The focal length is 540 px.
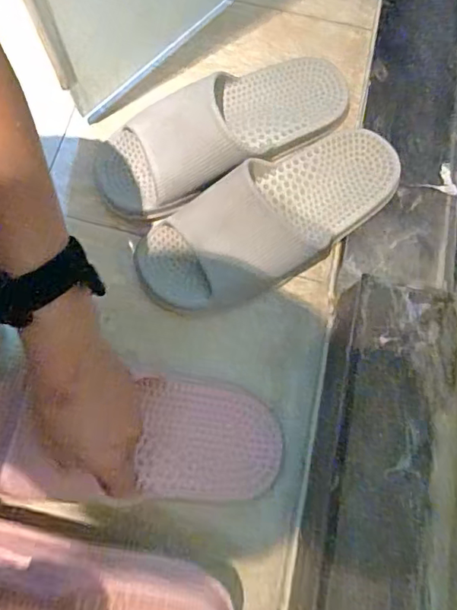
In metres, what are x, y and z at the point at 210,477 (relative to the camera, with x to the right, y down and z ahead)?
(-0.016, 0.124, 0.464)

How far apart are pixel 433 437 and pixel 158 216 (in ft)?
0.924

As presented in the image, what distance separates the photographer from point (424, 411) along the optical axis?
0.409 metres

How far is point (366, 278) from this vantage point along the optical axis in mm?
422

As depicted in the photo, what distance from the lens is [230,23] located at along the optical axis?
1.822ft

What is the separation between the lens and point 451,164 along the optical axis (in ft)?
1.732

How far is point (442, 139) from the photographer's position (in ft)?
1.751

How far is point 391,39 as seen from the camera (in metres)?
0.556

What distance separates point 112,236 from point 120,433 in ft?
0.696

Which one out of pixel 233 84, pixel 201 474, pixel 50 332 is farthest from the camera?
pixel 233 84

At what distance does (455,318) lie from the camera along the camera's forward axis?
41.9 cm

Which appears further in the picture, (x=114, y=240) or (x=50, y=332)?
(x=114, y=240)

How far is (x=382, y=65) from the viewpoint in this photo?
0.557 meters

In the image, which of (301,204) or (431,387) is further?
(301,204)

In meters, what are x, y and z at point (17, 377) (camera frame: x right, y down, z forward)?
(-0.176, 0.054, 0.467)

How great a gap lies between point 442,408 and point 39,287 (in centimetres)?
28.5

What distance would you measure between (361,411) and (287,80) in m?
0.323

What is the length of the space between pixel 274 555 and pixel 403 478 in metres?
0.146

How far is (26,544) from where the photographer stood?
1.387 ft

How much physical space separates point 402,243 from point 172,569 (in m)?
0.327

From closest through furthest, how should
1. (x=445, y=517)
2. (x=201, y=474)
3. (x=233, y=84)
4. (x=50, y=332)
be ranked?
1. (x=50, y=332)
2. (x=445, y=517)
3. (x=201, y=474)
4. (x=233, y=84)

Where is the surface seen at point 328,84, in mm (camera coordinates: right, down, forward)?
(104, -229, 523)

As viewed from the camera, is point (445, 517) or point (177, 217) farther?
point (177, 217)
